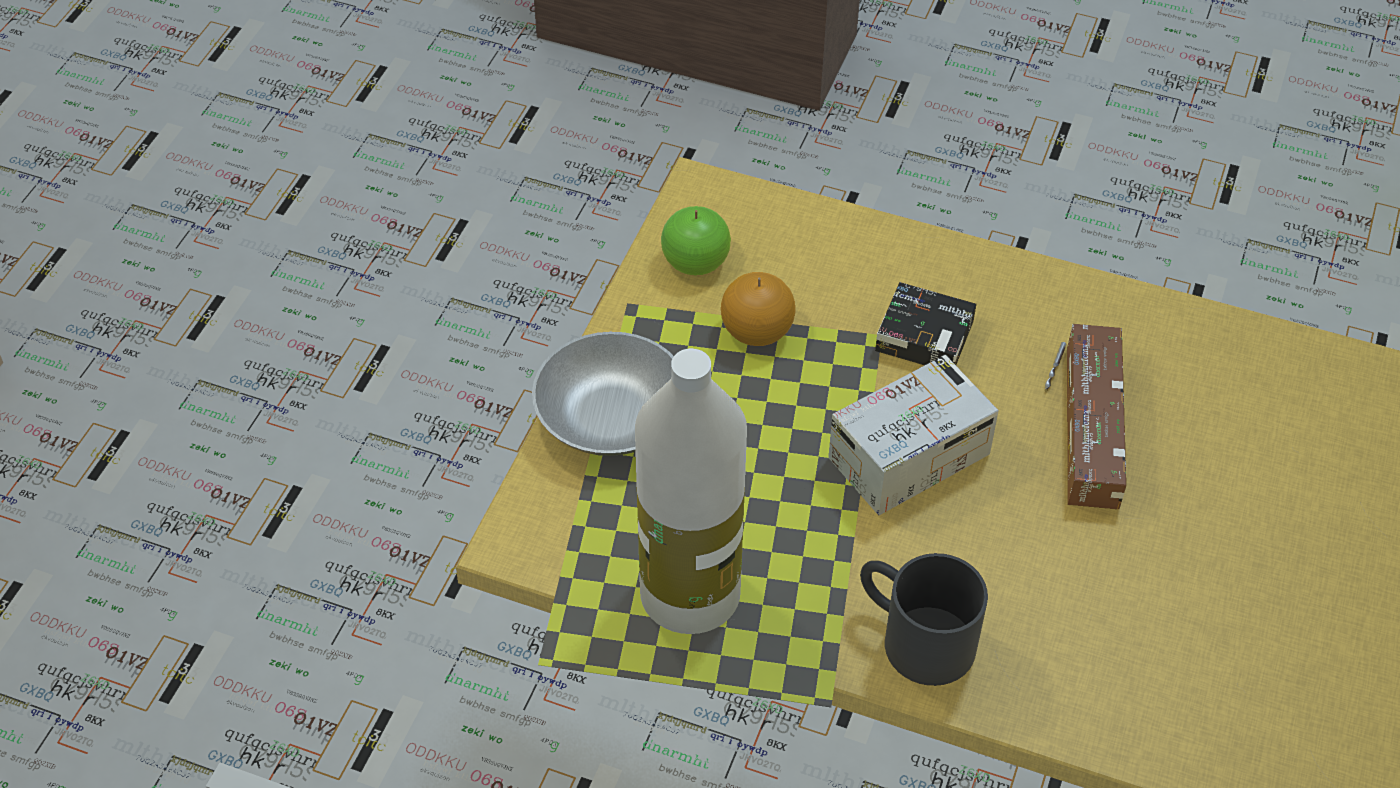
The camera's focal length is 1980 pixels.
Prompt: Work out how far the bowl @ [599, 390] is from the camera's viewpoint.
Response: 1.86 metres

Prompt: Checking: how far is the bottle @ [690, 498] from the box @ [924, 325]?
Response: 0.43 metres

Prompt: I need to know which is nearer the camera, the bottle @ [690, 498] or the box @ [924, 325].
Response: The bottle

Prompt: Check the photo: how much farther is pixel [946, 210] than pixel [733, 581]?
Response: 1.52 metres

Prompt: From where this photo was taken, how far away is pixel [116, 305]?
Response: 3.06 metres

Prompt: For pixel [192, 2] and pixel [878, 322], whose distance to the camera is larger?
Response: Pixel [192, 2]

Prompt: how far the bowl @ [599, 390] from pixel [1082, 530]
Response: 0.47 metres

Prompt: From where this photo was taken, how far away is pixel [1082, 530]?
Response: 1.77 metres

